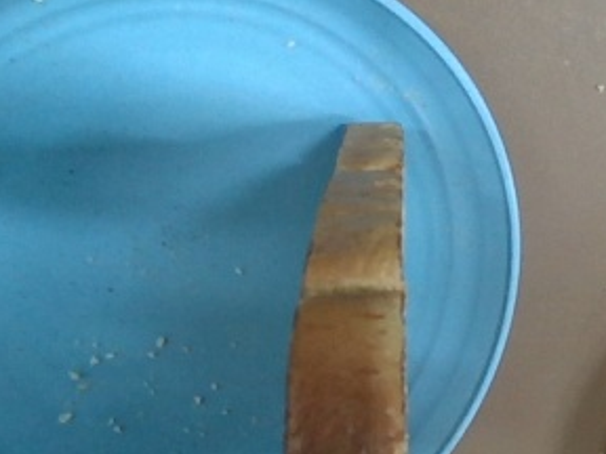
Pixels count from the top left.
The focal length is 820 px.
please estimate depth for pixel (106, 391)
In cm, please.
24.6 cm.
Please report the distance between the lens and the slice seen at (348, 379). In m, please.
0.123 m.
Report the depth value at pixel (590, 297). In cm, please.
31.8 cm.
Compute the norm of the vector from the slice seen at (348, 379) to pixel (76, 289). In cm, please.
13.3 cm.
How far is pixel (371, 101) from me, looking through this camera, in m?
0.245 m.
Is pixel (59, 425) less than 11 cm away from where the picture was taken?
Nope.
